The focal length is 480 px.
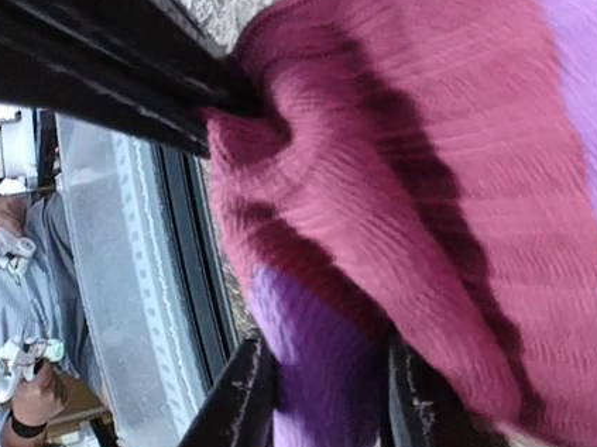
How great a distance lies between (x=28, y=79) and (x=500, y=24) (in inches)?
2.66

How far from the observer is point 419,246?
0.072 metres

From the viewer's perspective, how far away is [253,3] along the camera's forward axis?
0.124 metres

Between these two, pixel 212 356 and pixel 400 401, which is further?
pixel 212 356

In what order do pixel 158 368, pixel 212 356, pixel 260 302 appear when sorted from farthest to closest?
1. pixel 158 368
2. pixel 212 356
3. pixel 260 302

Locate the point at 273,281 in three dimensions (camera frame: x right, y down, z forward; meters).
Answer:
(-0.004, 0.009, 0.078)

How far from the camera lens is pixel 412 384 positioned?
0.063m

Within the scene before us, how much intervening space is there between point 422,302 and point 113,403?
23.69 inches

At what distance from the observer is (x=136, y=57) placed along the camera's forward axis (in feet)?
0.211

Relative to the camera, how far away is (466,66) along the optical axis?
0.068m

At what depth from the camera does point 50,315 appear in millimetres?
870

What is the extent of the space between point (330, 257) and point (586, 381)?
45mm

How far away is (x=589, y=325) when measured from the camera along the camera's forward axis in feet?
0.197

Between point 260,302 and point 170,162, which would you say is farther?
point 170,162

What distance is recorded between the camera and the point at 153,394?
0.313 metres

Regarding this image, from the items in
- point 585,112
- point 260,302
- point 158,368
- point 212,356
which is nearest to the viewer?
point 585,112

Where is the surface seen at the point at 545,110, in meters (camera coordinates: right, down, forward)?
(0.035, -0.015, 0.060)

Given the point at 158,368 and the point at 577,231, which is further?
the point at 158,368

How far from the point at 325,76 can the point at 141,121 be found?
32 mm

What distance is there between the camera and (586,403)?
0.061 metres

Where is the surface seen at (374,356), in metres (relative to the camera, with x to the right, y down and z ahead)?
(0.013, 0.023, 0.082)

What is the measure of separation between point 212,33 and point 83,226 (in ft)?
1.219

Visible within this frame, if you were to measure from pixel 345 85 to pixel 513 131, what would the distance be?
0.099ft
